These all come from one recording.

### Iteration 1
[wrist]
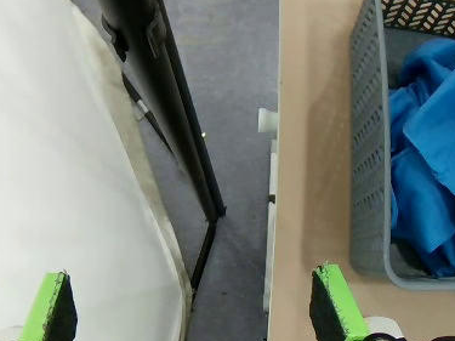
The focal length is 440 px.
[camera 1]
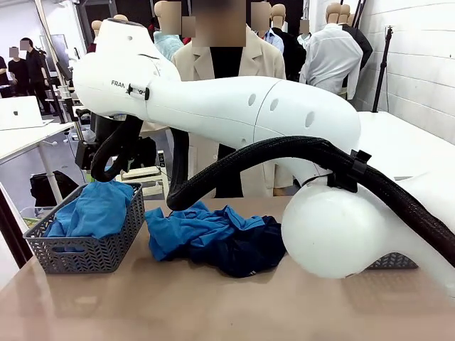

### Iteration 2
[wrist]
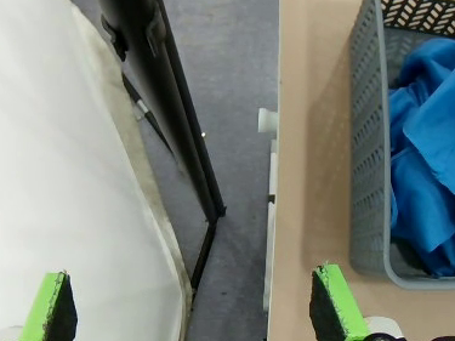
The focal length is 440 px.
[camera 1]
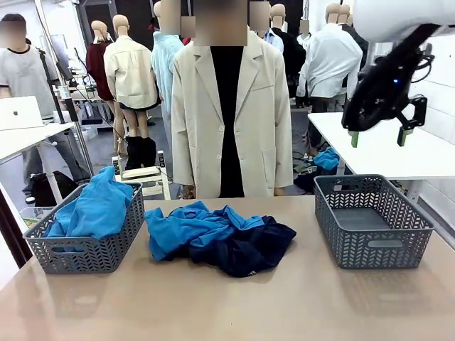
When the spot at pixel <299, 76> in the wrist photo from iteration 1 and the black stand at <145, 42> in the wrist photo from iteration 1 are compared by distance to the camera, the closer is the black stand at <145, 42> in the wrist photo from iteration 1.
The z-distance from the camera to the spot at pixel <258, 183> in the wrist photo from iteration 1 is 1.348 metres.
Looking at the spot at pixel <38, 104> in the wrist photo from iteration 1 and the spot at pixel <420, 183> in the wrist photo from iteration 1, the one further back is the spot at pixel <38, 104> in the wrist photo from iteration 1.
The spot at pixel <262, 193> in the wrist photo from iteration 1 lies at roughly 1.342 metres from the camera.
